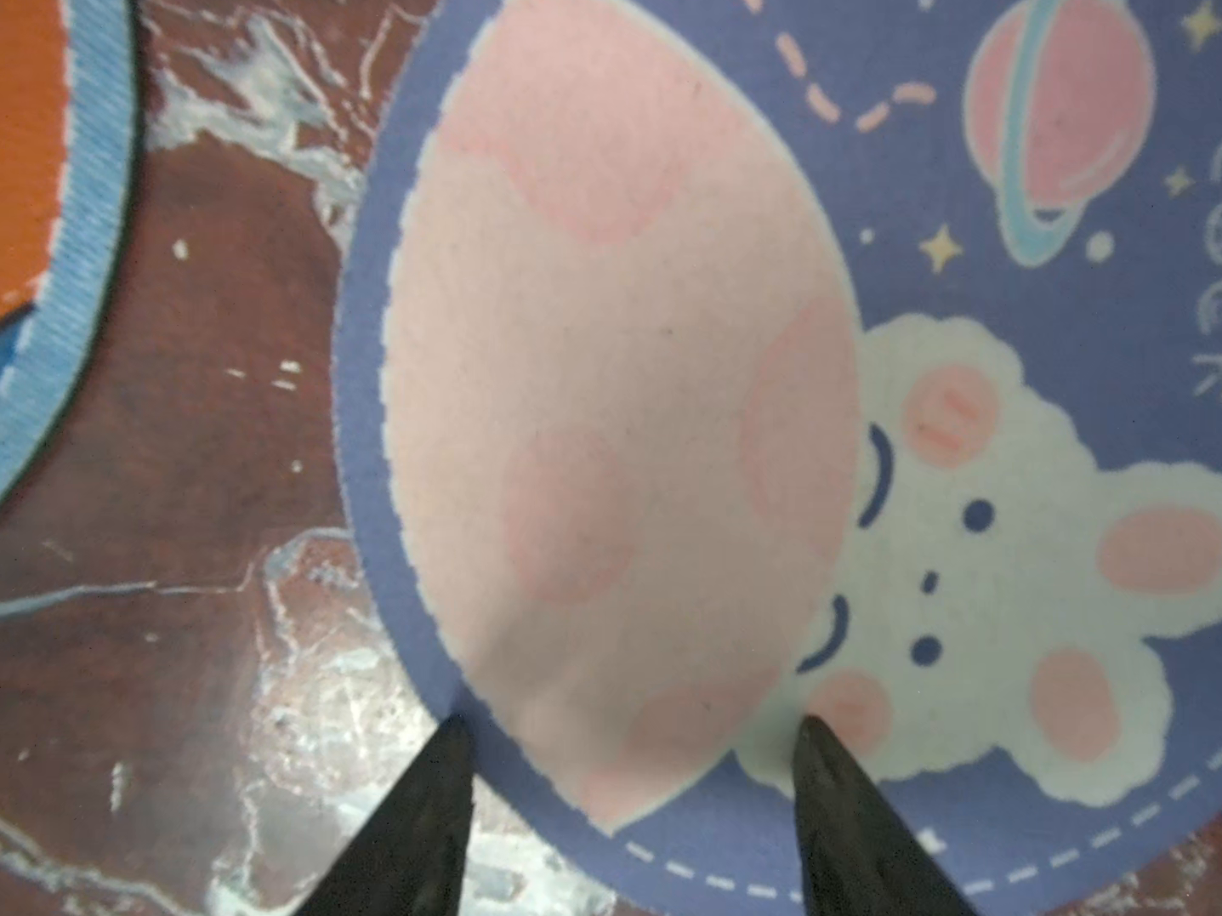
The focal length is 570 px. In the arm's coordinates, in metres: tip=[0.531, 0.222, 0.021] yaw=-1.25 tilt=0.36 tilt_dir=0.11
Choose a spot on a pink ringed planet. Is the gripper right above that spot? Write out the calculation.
Pink ringed planet: at (1088, 105)
Where the gripper would land: (632, 740)
Gap right in the picture ≈ 0.065 m
Gap up in the picture ≈ 0.094 m
Picture right, in the arm's axes = (cos(yaw), sin(yaw)) = (cos(-1.25), sin(-1.25)) = (0.315, -0.949)
Picture up, in the arm's axes = (-sin(yaw), cos(yaw)) = (0.949, 0.315)
Move = gap right · picture right + gap up · picture up = 0.065 · (0.315, -0.949) + 0.094 · (0.949, 0.315) = (0.110, -0.032) m
New position = tip + move = (0.531, 0.222) + (0.110, -0.032) = (0.641, 0.190) m
Distance to move = √(0.110² + (-0.032)²) = 0.115 m
Lined up (within 0.02 m)? 0.115 ≥ 0.02, so no
